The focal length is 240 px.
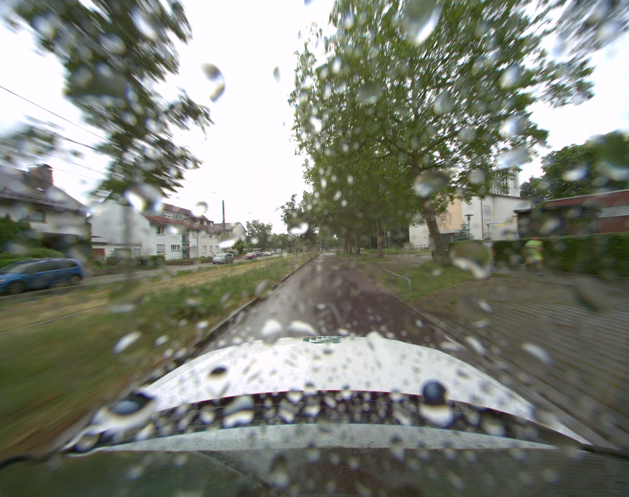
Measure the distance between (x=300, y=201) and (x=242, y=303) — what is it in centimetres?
2672

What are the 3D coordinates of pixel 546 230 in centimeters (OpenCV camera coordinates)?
(1192, -86, 1232)

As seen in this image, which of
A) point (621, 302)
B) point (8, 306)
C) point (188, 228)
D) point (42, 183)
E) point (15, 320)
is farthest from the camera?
point (188, 228)

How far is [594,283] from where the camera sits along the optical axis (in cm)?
693

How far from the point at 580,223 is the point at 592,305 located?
31.7 feet

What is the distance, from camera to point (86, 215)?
2436cm

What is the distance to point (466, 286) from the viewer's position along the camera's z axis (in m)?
8.04

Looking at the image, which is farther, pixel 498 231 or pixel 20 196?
pixel 498 231

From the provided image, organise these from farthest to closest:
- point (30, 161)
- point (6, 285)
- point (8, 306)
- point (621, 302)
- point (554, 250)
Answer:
point (6, 285) → point (554, 250) → point (8, 306) → point (621, 302) → point (30, 161)

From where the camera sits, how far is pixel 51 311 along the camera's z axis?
6.67 m

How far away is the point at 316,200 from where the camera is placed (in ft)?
125

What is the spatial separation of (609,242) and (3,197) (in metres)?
34.9

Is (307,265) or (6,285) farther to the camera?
(307,265)

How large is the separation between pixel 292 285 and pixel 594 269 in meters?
11.0

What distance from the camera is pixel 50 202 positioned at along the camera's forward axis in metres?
21.0

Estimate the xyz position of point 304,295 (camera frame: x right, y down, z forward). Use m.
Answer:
(-0.48, 1.57, 7.66)

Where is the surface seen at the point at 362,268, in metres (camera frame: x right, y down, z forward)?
(3.08, 1.46, 16.71)

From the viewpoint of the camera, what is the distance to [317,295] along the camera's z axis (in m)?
7.70

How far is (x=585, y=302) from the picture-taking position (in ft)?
17.3

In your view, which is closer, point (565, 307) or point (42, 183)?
point (565, 307)

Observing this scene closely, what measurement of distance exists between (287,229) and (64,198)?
2241 centimetres

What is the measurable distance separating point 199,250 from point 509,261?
46.9 metres

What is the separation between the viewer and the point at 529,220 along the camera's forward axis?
1283 cm
